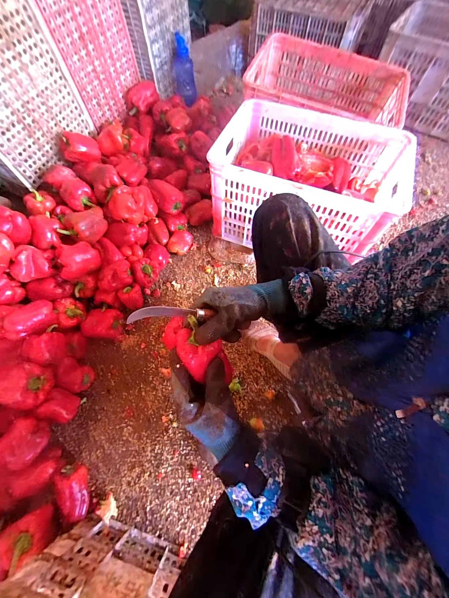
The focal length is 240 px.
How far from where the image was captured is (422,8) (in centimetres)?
103.6

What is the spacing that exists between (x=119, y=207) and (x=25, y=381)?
1.707 feet

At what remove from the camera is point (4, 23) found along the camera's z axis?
2.013 ft

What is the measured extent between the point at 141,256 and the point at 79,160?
41.5 cm

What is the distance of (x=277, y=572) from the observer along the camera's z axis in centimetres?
28.6

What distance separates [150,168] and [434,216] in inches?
46.08

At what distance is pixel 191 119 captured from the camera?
0.99 meters

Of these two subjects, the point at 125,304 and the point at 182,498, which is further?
the point at 125,304

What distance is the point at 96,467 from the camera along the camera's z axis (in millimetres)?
609

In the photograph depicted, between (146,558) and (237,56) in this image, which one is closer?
(146,558)

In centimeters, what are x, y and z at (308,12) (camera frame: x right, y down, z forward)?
(39.7, -134.9, 111.3)

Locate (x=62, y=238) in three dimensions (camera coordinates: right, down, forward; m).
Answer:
(-0.478, -0.180, 0.700)

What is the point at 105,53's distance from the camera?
35.32 inches

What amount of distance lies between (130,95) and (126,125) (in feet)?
0.36

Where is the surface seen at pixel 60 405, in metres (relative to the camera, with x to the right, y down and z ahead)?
(-0.445, 0.289, 0.642)

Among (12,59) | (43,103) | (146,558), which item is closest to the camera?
(146,558)

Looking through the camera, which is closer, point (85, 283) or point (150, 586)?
point (150, 586)

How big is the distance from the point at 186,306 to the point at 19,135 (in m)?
0.73

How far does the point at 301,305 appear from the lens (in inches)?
13.81

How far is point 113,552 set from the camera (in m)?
0.47

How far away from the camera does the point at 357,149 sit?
0.77 m

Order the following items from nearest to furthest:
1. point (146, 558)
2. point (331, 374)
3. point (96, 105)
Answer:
point (331, 374) → point (146, 558) → point (96, 105)

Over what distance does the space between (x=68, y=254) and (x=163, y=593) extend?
74.5 cm
